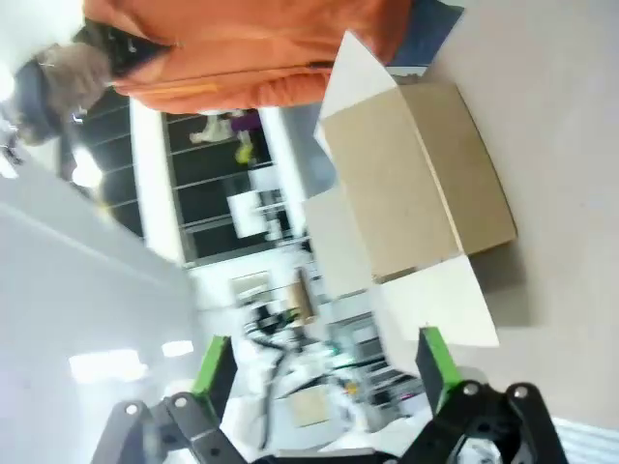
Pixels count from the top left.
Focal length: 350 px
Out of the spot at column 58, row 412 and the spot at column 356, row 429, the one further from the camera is the spot at column 356, row 429.
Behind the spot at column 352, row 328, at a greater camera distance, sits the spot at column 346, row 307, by 1.04 metres.
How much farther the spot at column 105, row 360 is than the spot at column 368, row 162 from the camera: 1.89 metres.
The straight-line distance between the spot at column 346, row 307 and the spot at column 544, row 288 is 3.04 metres.
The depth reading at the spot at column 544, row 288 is 0.39 metres.
